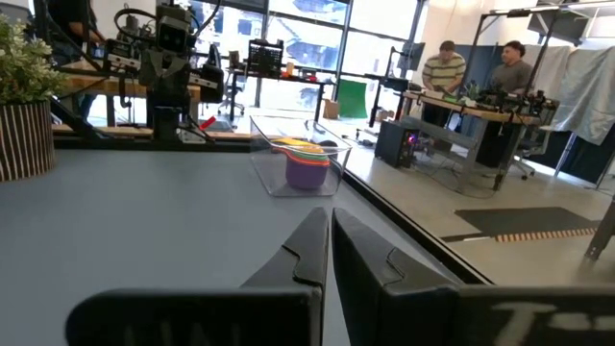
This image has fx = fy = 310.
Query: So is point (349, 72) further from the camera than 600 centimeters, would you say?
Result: No
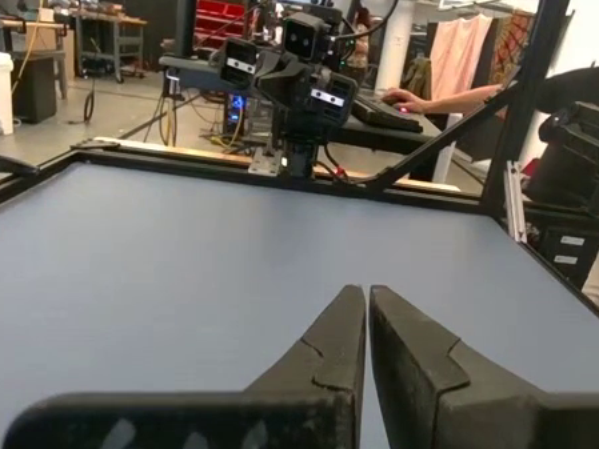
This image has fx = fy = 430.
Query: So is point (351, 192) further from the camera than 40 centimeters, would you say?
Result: Yes
